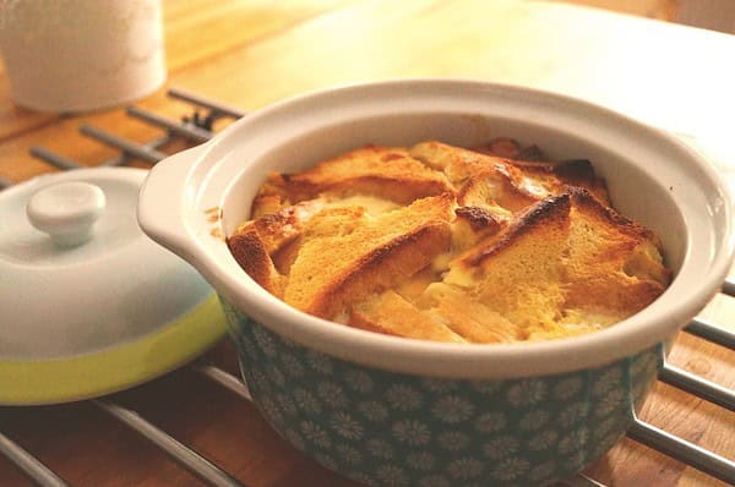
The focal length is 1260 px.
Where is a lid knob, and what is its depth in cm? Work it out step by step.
Pixel: (66, 211)
Opposite edges: (28, 218), (104, 204)
Span in the image = sqrt((104 - 28)^2 + (218 - 204)^2) = 77 px
Physical span ≈ 2.7 cm
Depth = focal length * physical span / span in the image = 1260 * 2.7 / 77 = 44.2 cm
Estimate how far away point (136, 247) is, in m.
0.445
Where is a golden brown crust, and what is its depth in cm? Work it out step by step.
Pixel: (452, 245)
Opposite edges: (239, 230), (662, 260)
Span in the image = sqrt((662 - 239)^2 + (260 - 230)^2) = 424 px
Physical span ≈ 13.4 cm
Depth = focal length * physical span / span in the image = 1260 * 13.4 / 424 = 39.8 cm
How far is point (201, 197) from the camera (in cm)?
41.0
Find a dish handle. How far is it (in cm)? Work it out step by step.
Pixel: (168, 201)
Opposite edges: (162, 245), (177, 153)
Span in the image = sqrt((177 - 162)^2 + (245 - 153)^2) = 93 px
Physical span ≈ 2.9 cm
Depth = focal length * physical span / span in the image = 1260 * 2.9 / 93 = 39.3 cm
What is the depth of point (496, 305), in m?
0.385
